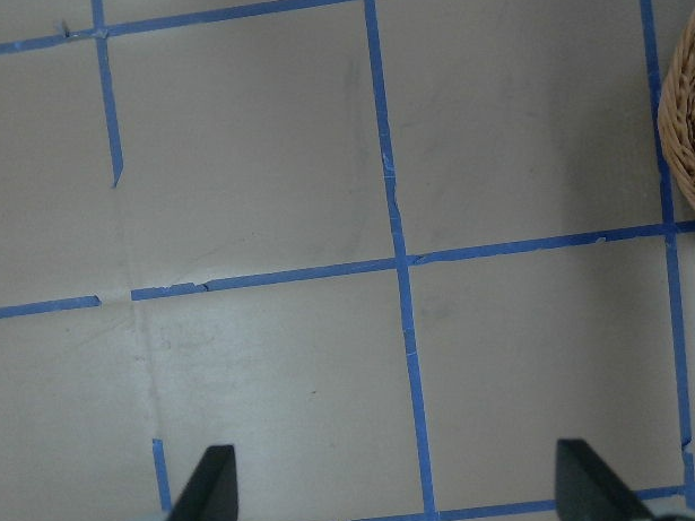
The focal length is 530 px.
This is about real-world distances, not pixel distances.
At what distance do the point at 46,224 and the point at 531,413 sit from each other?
47.7cm

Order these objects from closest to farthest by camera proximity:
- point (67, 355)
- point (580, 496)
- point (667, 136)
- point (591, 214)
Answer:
point (580, 496) → point (667, 136) → point (591, 214) → point (67, 355)

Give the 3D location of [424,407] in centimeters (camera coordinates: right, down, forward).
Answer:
(7.0, 13.4, 47.8)

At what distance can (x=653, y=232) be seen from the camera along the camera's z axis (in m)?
0.46

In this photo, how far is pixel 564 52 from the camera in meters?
0.45

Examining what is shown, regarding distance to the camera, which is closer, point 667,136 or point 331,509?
point 667,136

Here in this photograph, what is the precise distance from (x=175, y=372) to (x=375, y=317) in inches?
7.59

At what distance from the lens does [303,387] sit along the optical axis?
48.3 centimetres

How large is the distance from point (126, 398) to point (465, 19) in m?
0.46

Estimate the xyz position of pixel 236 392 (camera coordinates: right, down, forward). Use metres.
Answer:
(-0.102, 0.122, 0.487)

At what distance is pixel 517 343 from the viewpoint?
47.0 cm

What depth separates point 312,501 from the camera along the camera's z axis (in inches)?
19.24

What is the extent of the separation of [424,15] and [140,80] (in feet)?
0.85

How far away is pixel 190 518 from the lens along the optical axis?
11.1 centimetres

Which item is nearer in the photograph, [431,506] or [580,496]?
[580,496]

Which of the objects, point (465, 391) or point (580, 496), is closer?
point (580, 496)

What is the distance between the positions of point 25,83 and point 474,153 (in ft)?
1.35

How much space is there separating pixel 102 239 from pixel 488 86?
37.4cm

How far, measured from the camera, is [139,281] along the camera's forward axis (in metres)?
0.49

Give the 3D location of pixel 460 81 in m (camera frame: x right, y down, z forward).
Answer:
(0.099, -0.156, 0.460)

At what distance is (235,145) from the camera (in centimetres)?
47.4

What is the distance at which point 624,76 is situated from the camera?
17.79 inches

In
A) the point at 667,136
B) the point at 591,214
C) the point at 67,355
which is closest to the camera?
the point at 667,136
